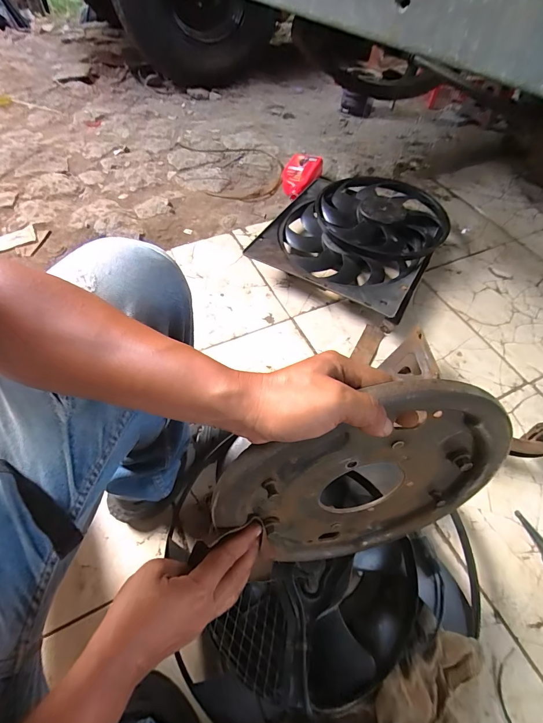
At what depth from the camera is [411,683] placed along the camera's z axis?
42.1 centimetres

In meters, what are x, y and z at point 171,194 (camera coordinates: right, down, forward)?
(-0.325, -0.544, 1.130)

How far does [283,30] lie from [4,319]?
2.204 m

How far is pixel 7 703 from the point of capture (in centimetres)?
26.3

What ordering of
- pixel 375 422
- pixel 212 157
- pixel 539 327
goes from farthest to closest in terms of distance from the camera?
pixel 212 157 → pixel 539 327 → pixel 375 422

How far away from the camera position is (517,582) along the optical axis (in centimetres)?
55.2

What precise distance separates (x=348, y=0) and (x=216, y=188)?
0.674m

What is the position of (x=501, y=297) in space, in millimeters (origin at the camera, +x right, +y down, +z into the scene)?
(588, -165, 888)

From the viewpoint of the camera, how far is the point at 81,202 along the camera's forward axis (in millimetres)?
1078

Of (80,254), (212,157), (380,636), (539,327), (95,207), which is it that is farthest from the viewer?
(212,157)

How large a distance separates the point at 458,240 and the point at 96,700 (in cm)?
114.8

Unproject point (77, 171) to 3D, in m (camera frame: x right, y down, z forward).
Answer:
(-0.657, -0.643, 1.174)

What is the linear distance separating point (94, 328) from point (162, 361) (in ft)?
0.177

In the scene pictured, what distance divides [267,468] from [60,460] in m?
0.179

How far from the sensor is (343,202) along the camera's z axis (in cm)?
98.5

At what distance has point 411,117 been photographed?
1375 mm

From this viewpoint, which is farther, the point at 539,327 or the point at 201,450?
the point at 539,327

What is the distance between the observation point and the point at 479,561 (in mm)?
570

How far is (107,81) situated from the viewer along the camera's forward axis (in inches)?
61.80

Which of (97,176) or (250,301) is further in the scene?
(97,176)

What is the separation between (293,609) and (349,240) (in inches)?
32.33

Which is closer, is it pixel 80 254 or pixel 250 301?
pixel 80 254

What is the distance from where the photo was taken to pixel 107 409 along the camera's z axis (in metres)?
0.306
